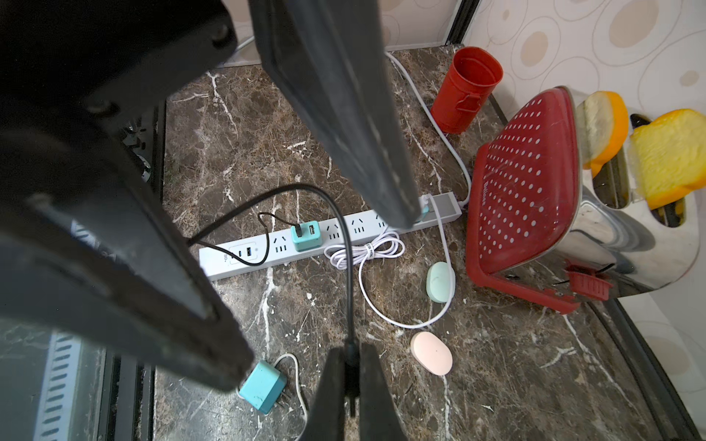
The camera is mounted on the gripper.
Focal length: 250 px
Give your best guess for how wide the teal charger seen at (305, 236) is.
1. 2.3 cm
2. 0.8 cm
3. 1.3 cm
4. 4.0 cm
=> 4.
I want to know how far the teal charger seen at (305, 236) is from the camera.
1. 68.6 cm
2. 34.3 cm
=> 2.
